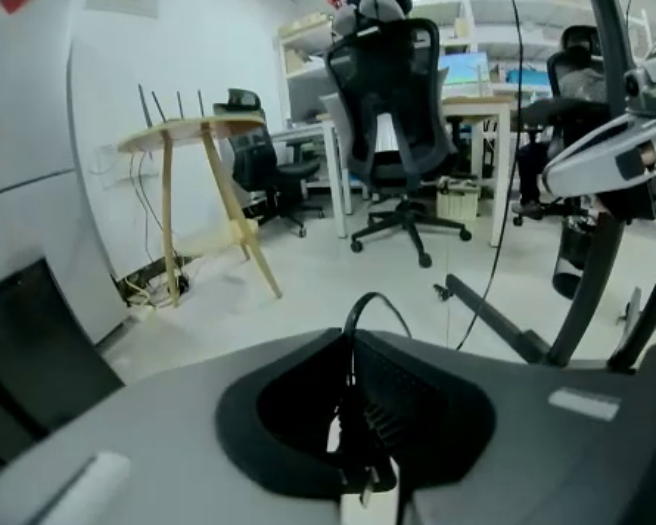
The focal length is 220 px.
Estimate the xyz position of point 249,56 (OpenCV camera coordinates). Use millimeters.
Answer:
(-747, -1798, 1415)

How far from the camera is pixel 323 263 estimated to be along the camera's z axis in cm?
115.1

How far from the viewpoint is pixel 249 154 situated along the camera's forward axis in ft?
4.22

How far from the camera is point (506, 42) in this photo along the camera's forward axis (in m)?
0.90

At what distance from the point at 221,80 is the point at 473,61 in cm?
179.7

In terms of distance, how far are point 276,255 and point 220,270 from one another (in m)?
0.33

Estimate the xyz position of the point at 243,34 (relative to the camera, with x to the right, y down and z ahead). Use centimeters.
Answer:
(-79.9, -195.8, 127.3)

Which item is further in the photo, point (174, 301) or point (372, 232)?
point (372, 232)

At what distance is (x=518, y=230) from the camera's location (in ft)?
3.55

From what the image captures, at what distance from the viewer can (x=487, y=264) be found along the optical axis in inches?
34.82

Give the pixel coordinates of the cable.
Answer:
(381, 297)

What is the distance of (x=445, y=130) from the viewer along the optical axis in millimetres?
757

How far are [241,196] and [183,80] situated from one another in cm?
105.4

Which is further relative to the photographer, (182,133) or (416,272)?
(416,272)

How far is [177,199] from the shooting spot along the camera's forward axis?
47.30 inches

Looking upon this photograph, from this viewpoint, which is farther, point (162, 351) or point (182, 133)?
point (162, 351)

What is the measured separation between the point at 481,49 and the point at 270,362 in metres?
2.55

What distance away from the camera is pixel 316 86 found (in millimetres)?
1935
